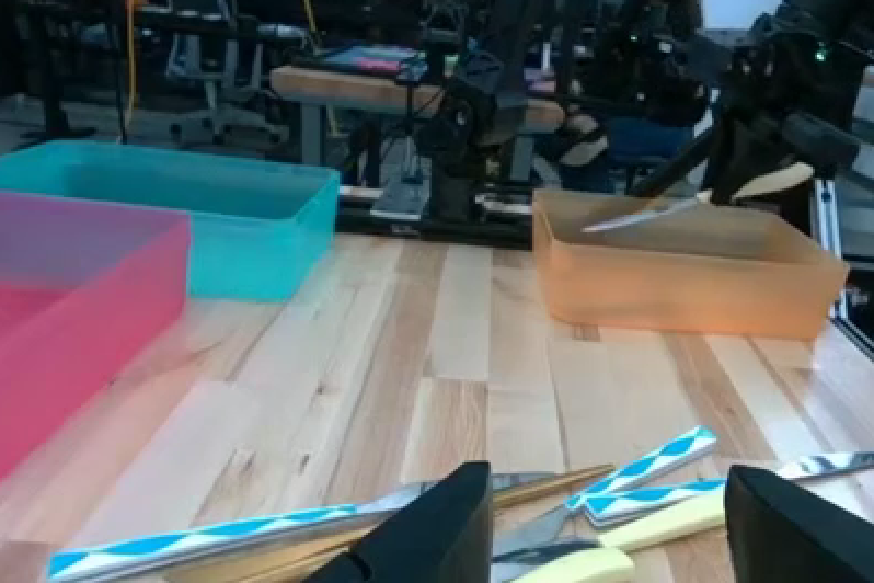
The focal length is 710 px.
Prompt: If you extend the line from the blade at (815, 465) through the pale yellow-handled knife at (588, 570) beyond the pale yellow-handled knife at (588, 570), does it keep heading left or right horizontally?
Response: left

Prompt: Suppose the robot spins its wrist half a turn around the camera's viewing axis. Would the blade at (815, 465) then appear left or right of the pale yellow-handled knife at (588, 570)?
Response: left

